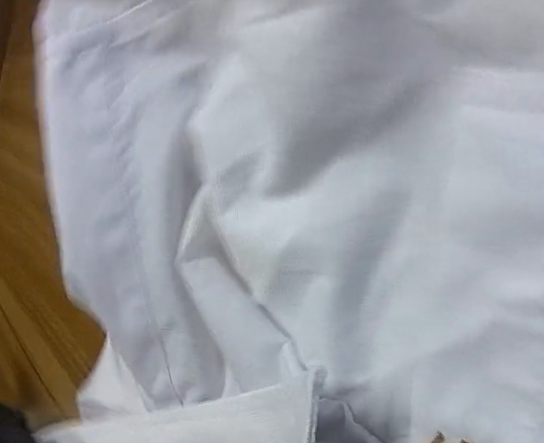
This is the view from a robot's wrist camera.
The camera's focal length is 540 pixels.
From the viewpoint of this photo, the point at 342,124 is 5.6 inches away.
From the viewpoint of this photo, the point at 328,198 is 5.8 inches away.
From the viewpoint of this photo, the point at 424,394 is 5.2 inches away.
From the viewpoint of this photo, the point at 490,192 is 4.6 inches away.
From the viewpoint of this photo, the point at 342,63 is 5.4 inches away.
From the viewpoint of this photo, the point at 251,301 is 6.7 inches away.
